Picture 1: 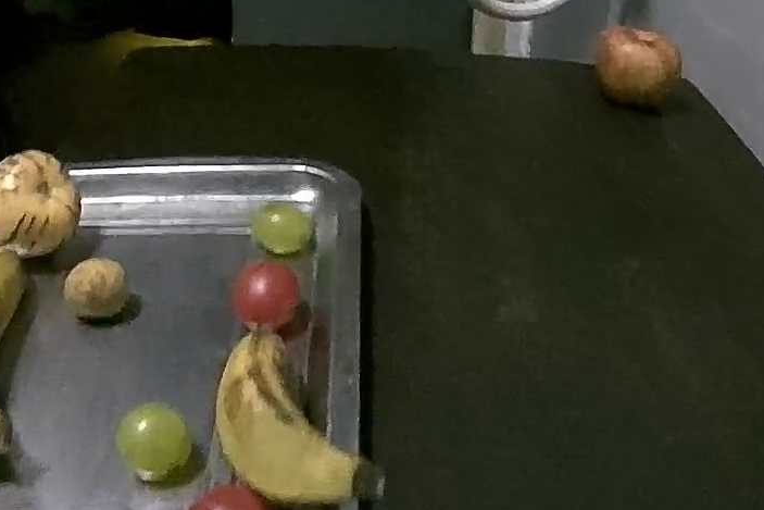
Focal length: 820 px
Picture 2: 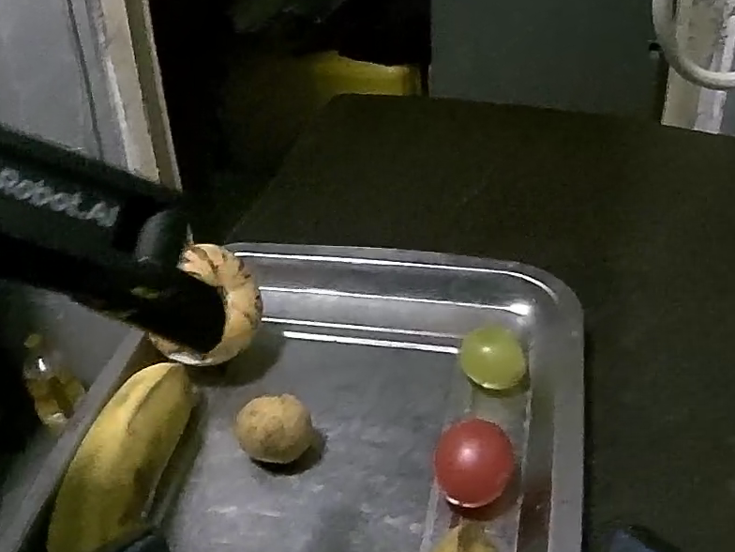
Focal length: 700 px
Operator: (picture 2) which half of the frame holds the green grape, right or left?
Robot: right
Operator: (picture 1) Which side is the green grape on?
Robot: left
